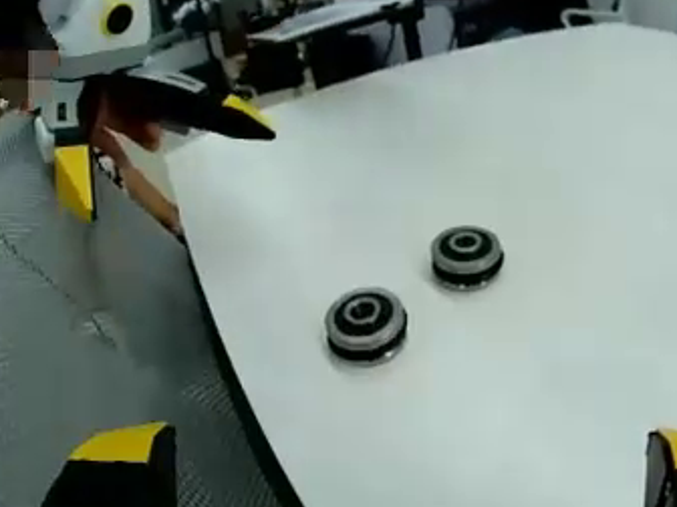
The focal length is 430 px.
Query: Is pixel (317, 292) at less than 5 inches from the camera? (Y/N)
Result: N
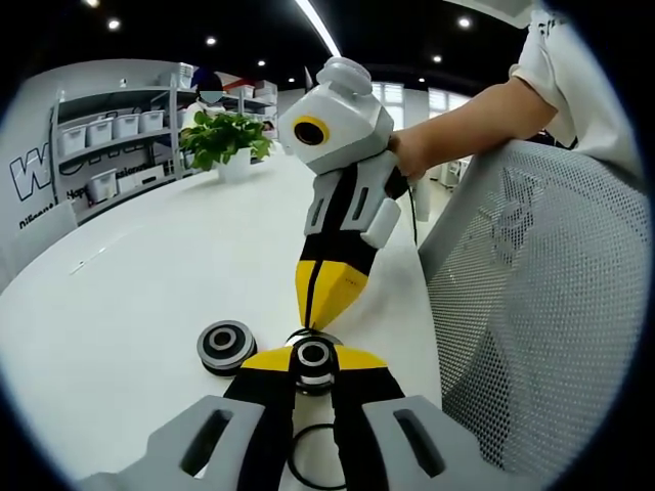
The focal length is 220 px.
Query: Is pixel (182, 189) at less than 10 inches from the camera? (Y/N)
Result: N
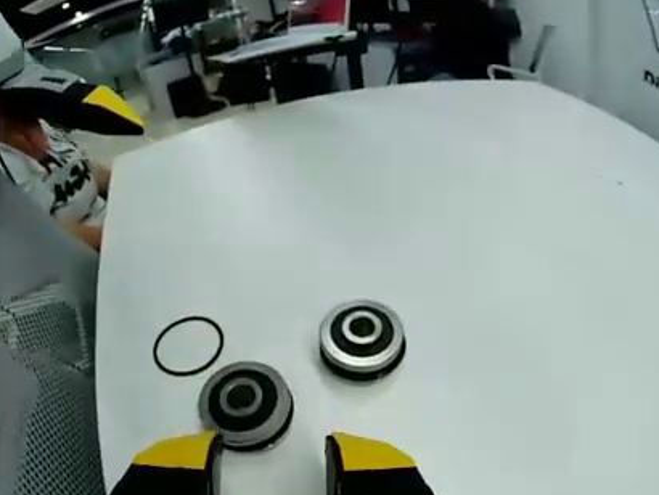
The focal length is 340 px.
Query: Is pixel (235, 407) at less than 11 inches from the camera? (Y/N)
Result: Y
